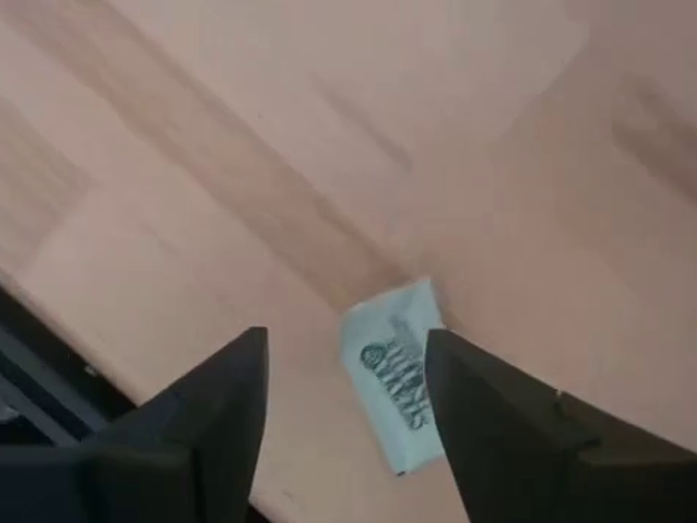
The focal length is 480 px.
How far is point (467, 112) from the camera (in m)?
0.15
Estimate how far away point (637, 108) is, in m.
0.15
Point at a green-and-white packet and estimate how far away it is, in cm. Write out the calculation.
Pixel: (400, 373)
Edges: (378, 295), (433, 460)
Apparent size = √((433 - 378)² + (460 - 295)²) = 174 px
Actual size ≈ 6.1 cm
Depth = focal length × actual size / apparent size = 480 × 6.1 / 174 = 16.8 cm
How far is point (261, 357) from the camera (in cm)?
8.7
